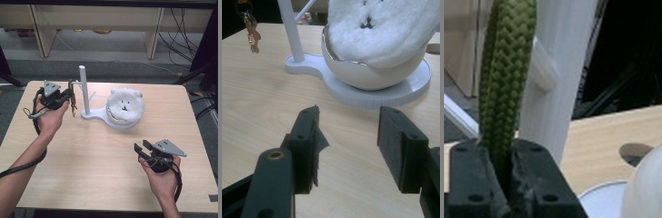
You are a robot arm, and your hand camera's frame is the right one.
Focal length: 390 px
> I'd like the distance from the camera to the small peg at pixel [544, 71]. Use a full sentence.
Seen from the camera, the small peg at pixel [544, 71] lies at a depth of 0.137 m.
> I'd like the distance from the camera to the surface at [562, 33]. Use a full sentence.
Seen from the camera, the surface at [562, 33] lies at a depth of 0.135 m.
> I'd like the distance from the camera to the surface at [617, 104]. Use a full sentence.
Seen from the camera, the surface at [617, 104] lies at a depth of 1.572 m.
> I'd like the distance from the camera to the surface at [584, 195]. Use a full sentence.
Seen from the camera, the surface at [584, 195] lies at a depth of 0.359 m.
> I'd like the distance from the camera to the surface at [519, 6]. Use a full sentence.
Seen from the camera, the surface at [519, 6] lies at a depth of 0.091 m.
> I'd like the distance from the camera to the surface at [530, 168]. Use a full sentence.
Seen from the camera, the surface at [530, 168] lies at a depth of 0.093 m.
